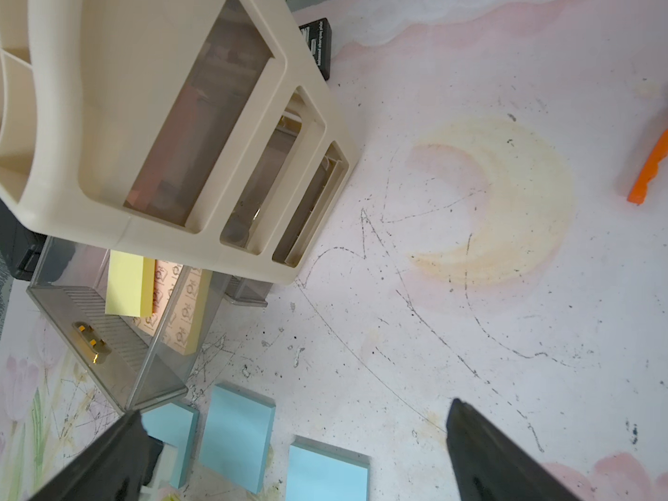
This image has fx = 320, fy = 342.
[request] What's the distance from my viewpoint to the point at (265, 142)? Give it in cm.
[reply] 20.3 centimeters or so.
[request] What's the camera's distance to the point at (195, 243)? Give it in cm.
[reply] It's 18.7 centimeters away.
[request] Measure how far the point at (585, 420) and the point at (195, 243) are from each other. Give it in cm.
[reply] Close to 30.3 centimeters.
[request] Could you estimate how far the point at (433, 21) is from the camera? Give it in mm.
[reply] The depth is 354 millimeters.
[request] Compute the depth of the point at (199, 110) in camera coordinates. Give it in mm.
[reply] Close to 171 millimeters.
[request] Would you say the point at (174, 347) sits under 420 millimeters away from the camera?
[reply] yes
